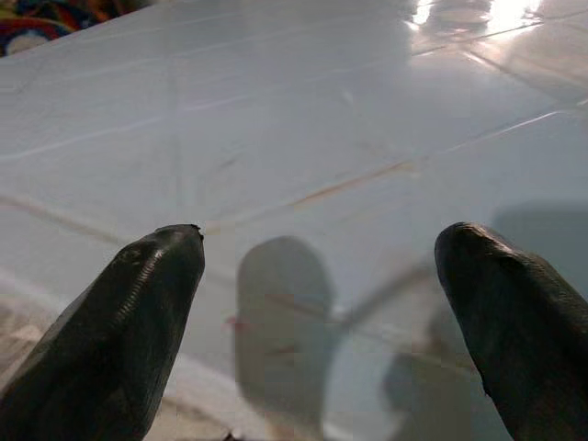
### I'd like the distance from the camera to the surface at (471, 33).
Its depth is about 12.8 in.

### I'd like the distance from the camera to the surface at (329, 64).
Its depth is about 11.4 in.

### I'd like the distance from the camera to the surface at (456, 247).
Its depth is about 3.7 in.

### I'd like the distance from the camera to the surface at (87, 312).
Its depth is about 2.5 in.

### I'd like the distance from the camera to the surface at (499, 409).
Its depth is about 2.9 in.

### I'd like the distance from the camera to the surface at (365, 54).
Its depth is about 11.9 in.

